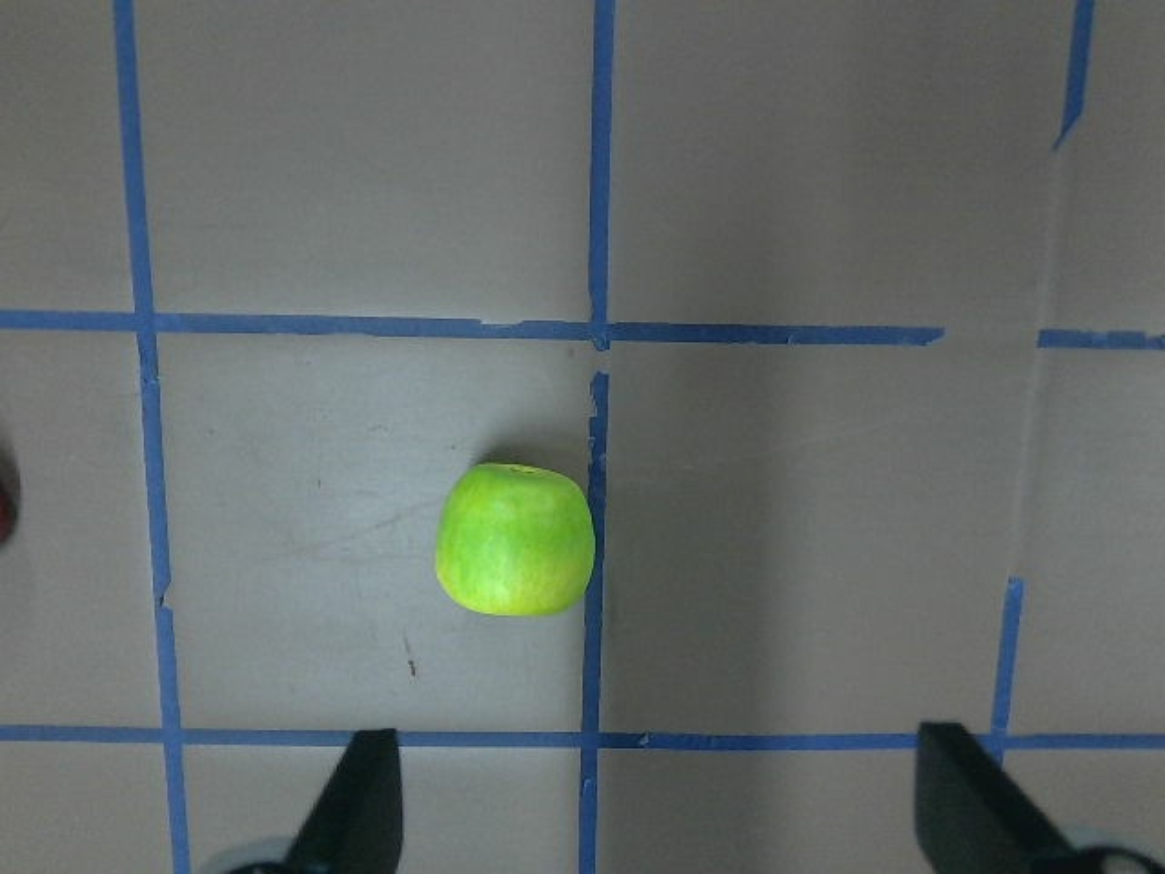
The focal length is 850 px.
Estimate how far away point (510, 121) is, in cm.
42.4
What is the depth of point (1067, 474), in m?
0.473
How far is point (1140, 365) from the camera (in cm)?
45.9
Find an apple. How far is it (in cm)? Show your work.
Pixel: (516, 536)
Opposite edges: (437, 538), (594, 538)
Size in the image = 594 - 437 = 157 px
True size ~ 7.9 cm
Depth = focal length * true size / size in the image = 850 * 7.9 / 157 = 42.8 cm
